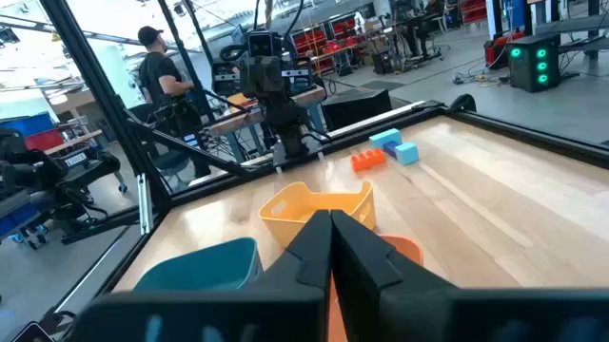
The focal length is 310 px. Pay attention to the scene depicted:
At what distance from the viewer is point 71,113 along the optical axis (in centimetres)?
423.2

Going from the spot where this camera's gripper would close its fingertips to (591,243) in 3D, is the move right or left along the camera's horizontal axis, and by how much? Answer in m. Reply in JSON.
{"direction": "right", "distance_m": 0.253}

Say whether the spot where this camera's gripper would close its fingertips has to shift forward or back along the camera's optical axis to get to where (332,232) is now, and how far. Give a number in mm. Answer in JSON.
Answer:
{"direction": "back", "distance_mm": 26}

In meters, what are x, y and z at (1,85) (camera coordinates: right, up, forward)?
(-3.793, 1.031, 3.814)

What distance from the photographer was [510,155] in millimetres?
466

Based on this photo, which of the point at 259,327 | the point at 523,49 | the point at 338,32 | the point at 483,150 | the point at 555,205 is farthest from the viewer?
the point at 338,32

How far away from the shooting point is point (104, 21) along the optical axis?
4026 mm

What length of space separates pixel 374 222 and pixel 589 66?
13.433ft

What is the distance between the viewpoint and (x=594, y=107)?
7.727 feet

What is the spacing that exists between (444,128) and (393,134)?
0.115m

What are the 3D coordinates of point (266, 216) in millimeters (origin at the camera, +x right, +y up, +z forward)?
(-52, -69, 440)

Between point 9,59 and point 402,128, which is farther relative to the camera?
point 9,59

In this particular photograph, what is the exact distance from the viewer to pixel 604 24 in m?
2.722

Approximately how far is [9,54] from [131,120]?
15.590ft

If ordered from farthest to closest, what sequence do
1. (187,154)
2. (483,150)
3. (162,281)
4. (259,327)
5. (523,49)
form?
1. (523,49)
2. (187,154)
3. (483,150)
4. (162,281)
5. (259,327)

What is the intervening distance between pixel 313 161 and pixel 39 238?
452.2 centimetres

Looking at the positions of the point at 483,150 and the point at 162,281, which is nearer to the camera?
the point at 162,281

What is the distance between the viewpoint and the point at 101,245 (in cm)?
304.2

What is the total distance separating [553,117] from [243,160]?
247.9 centimetres

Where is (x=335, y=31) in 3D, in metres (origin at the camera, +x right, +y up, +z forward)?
(0.542, 2.308, 5.166)

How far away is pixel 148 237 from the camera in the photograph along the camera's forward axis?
64.5 centimetres

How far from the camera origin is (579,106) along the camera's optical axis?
2456 mm

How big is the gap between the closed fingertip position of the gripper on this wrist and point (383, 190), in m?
0.408

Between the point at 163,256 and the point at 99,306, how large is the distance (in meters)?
0.575

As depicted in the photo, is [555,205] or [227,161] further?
[227,161]

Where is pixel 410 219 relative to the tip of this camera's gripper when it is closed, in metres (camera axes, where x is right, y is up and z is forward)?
(0.130, -0.050, 0.293)

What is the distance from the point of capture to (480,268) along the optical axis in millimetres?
294
